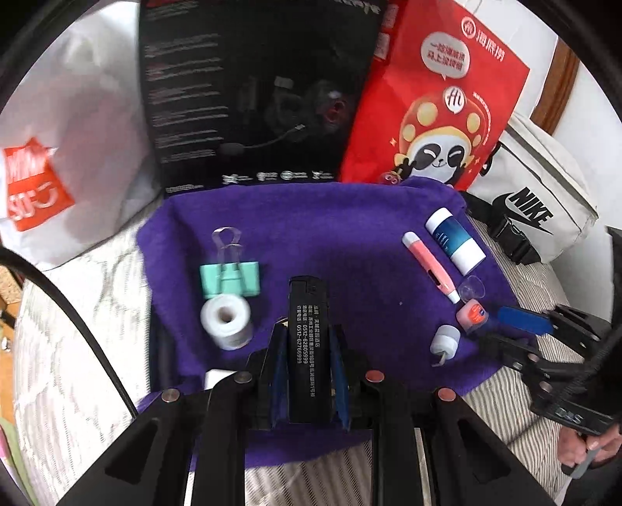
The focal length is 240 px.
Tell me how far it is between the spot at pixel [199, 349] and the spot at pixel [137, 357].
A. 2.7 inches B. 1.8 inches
A
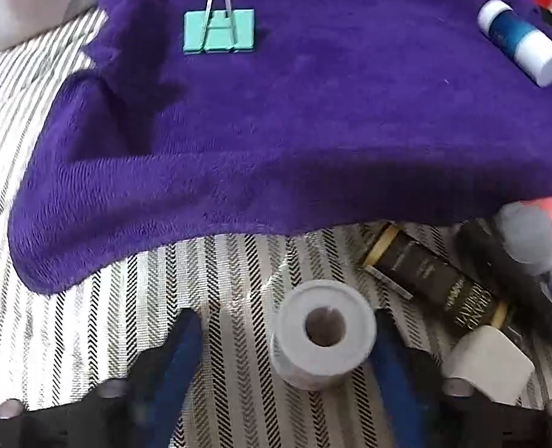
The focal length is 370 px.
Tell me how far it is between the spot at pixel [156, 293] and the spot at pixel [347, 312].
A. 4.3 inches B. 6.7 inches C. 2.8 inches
C
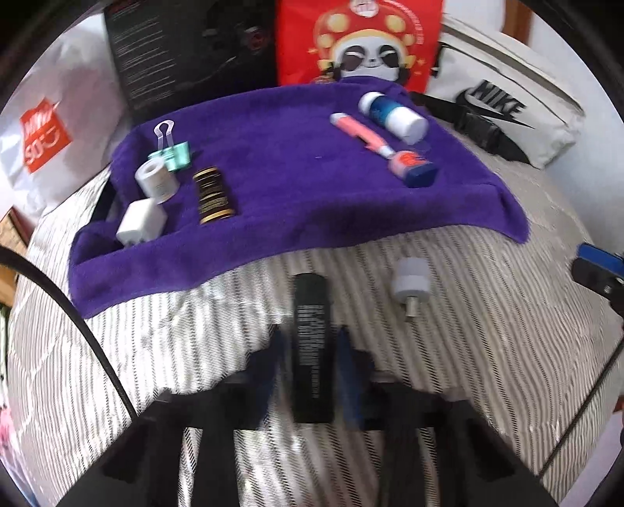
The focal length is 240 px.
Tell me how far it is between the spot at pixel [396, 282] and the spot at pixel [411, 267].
0.5 inches
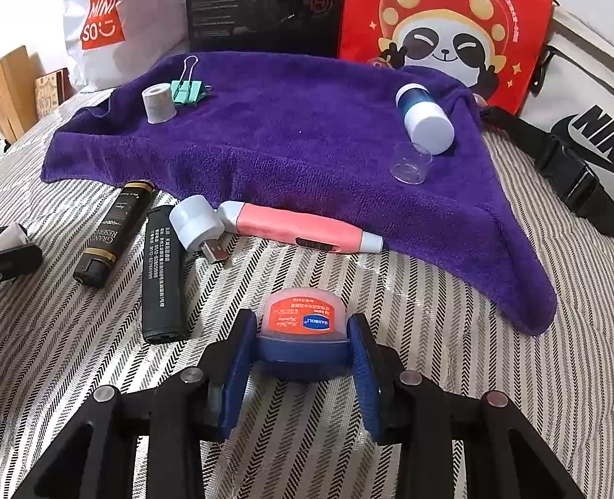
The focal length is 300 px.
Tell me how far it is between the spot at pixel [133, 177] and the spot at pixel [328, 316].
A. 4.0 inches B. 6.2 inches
B
